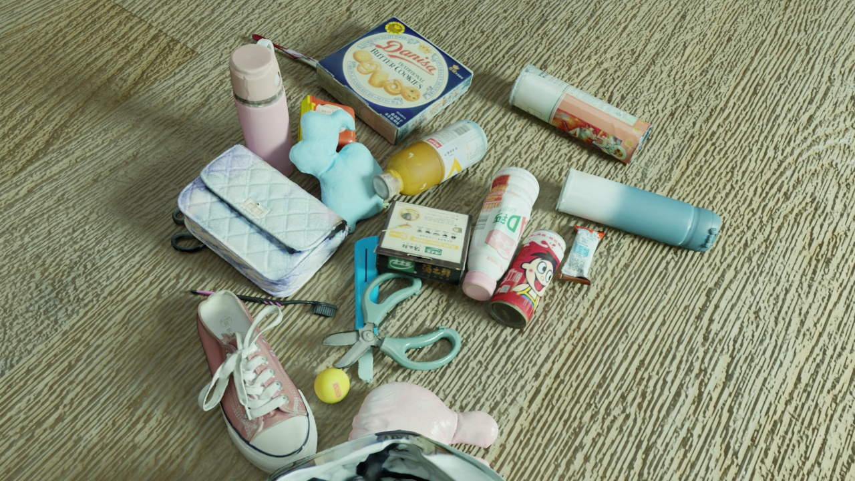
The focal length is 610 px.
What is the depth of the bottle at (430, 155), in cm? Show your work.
Opposite edges: (374, 189), (485, 134)
Actual span parallel to the image plane ≈ 17.6 cm
Span in the image = √((485 − 374)² + (189 − 134)²) = 124 px
Depth = focal length × actual span ÷ span in the image = 610 × 17.6 ÷ 124 = 86.6 cm
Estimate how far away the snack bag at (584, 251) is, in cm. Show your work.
Opposite edges: (589, 228), (573, 281)
Actual span parallel to the image plane ≈ 7.6 cm
Span in the image = √((589 − 573)² + (281 − 228)²) = 55 px
Depth = focal length × actual span ÷ span in the image = 610 × 7.6 ÷ 55 = 84.3 cm
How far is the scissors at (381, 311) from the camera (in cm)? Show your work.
Opposite edges: (323, 340), (460, 340)
Actual span parallel to the image plane ≈ 16.9 cm
Span in the image = 460 − 323 = 137 px
Depth = focal length × actual span ÷ span in the image = 610 × 16.9 ÷ 137 = 75.2 cm
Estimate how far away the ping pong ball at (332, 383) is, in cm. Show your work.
Opposite edges: (332, 367), (332, 403)
Actual span parallel to the image plane ≈ 4.2 cm
Span in the image = 403 − 367 = 36 px
Depth = focal length × actual span ÷ span in the image = 610 × 4.2 ÷ 36 = 71.2 cm
